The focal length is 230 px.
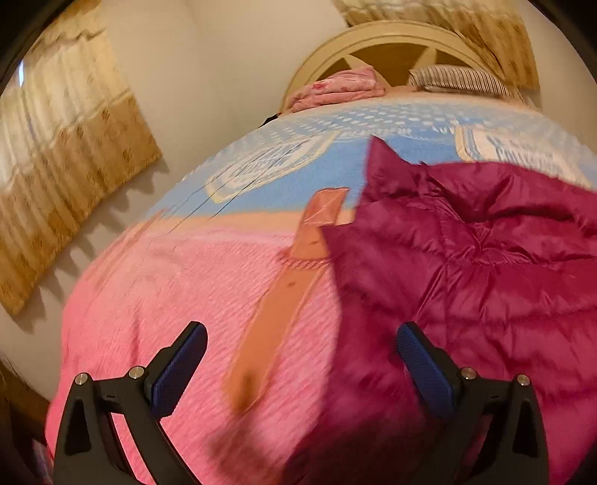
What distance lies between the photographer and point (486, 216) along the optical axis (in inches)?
5.49

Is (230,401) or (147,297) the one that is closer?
(230,401)

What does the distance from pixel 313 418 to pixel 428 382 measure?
7.0 centimetres

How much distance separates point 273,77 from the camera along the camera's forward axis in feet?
4.718

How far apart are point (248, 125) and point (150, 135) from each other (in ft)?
3.245

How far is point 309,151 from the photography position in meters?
0.431

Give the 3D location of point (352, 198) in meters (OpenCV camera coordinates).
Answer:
(0.059, -0.069, 0.256)

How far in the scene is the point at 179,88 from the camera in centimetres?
121.8

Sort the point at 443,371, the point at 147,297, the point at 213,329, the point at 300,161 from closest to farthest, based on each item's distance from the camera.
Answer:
the point at 443,371
the point at 213,329
the point at 147,297
the point at 300,161

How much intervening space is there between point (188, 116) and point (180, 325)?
1807 mm

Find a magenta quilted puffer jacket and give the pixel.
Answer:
[466,284]

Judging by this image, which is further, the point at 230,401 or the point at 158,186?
the point at 158,186

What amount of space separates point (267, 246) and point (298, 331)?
0.370ft

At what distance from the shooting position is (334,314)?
0.506 feet

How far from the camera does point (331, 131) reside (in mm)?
526

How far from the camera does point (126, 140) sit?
981 mm

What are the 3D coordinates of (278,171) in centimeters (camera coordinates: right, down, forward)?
(-4.1, -15.7, 39.9)

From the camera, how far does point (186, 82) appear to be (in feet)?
4.090
